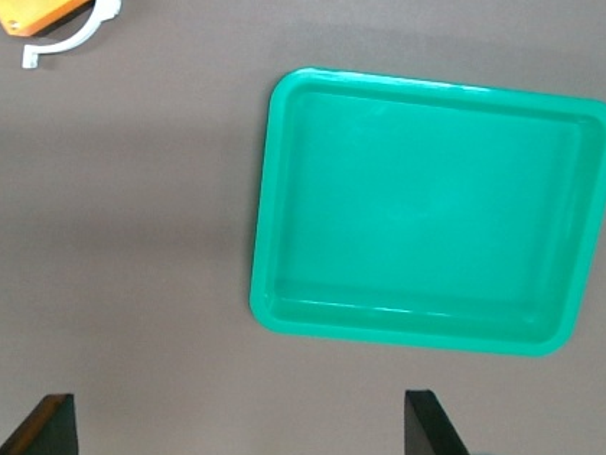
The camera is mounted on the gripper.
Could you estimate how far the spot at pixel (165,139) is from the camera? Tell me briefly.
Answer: The depth is 53.3 centimeters.
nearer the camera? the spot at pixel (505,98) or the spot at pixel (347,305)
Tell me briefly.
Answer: I'd say the spot at pixel (505,98).
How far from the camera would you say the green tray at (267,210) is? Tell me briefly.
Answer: About 52.9 centimeters.
